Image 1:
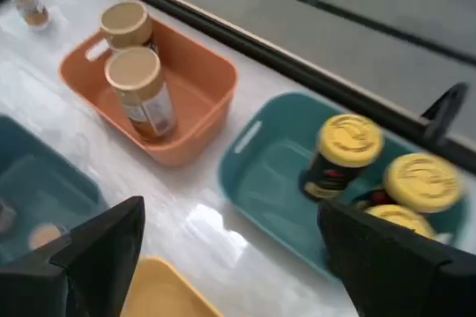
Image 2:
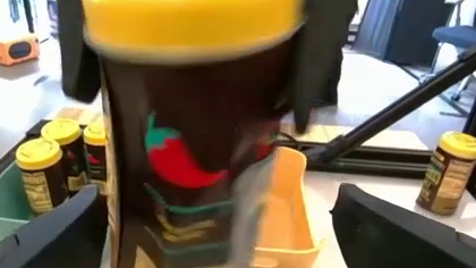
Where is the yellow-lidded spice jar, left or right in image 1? right
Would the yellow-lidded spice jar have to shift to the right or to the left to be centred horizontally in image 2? left
